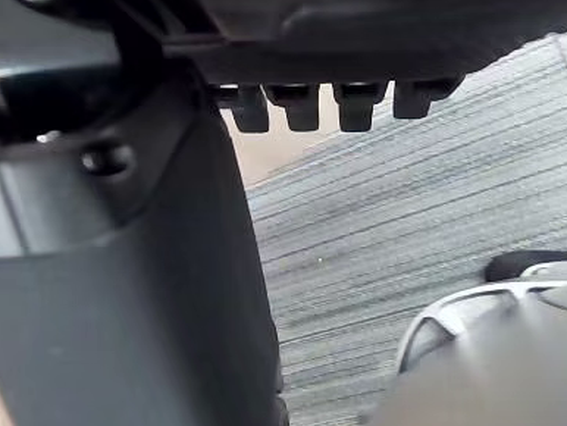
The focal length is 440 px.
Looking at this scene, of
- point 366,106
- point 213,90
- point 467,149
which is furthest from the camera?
point 467,149

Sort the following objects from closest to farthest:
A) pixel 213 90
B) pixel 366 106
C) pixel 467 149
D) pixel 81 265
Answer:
pixel 81 265
pixel 213 90
pixel 366 106
pixel 467 149

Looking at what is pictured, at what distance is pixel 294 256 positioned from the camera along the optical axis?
64.2 cm

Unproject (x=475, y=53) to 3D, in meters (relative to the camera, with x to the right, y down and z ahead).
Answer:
(0.030, -0.025, 0.065)

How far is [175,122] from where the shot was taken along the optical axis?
61 mm

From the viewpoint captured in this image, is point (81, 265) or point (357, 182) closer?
point (81, 265)

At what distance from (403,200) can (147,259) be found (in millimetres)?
554

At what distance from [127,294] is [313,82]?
1.81 inches

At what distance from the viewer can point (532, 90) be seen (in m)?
0.52

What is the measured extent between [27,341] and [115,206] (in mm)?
19

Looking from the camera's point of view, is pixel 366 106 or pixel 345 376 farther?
pixel 345 376

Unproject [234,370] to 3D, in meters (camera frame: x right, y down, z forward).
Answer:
(-0.008, 0.024, 0.071)

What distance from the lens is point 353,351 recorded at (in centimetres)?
60.8

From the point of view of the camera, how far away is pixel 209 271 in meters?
0.07

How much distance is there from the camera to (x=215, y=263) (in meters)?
0.07

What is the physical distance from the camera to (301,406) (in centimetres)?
63.7

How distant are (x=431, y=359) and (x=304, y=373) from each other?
0.56 meters

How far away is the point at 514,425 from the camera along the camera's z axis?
84mm

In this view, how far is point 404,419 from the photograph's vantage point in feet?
0.33

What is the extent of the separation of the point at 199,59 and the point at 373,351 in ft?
1.92

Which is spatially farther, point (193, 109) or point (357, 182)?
point (357, 182)

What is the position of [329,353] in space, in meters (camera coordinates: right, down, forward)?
(0.064, 0.192, 0.621)

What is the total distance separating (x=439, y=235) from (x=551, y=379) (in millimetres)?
500
